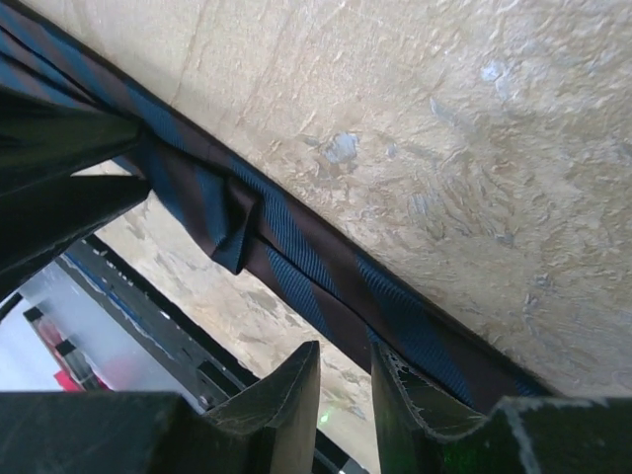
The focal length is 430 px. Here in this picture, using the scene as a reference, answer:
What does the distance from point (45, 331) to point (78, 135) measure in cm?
86.7

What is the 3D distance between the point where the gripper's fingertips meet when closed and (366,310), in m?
0.02

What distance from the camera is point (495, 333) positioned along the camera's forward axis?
127 mm

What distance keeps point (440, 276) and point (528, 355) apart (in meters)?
0.04

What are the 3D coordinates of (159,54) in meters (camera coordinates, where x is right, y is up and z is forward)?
(-0.058, 0.068, 0.166)

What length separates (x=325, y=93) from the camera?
12.2 centimetres

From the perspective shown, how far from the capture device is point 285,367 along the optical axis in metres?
0.11

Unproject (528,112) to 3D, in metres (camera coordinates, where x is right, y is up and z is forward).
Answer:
(0.045, 0.026, 0.087)

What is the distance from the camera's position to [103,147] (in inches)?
6.64

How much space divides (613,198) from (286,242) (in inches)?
4.42

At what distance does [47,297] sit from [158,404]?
77.0cm

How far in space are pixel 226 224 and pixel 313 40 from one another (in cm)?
8.3

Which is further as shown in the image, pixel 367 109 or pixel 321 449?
pixel 321 449

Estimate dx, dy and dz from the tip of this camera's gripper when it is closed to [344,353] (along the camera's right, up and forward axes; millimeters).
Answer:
(3, -13, 41)

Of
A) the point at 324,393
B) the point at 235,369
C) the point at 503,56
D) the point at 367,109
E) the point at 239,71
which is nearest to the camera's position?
the point at 503,56

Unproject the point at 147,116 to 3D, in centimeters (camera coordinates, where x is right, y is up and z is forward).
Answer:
(-7.0, 5.1, 18.6)

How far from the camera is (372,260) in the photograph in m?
0.15

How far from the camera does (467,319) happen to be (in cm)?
13.2

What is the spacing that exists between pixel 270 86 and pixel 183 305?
0.719 ft

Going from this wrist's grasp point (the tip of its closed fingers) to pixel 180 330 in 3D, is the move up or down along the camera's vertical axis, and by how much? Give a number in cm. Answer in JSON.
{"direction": "down", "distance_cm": 3.5}

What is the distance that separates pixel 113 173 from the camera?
25.7cm

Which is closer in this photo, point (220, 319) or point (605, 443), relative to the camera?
point (605, 443)

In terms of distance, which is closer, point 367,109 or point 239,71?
point 367,109

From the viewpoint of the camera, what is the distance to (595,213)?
89mm

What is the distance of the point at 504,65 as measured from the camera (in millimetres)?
86

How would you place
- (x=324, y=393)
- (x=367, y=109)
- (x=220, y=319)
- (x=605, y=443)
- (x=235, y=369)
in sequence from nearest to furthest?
1. (x=605, y=443)
2. (x=367, y=109)
3. (x=324, y=393)
4. (x=220, y=319)
5. (x=235, y=369)

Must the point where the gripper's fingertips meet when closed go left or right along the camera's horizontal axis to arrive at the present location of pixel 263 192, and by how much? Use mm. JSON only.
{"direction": "left", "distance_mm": 29}
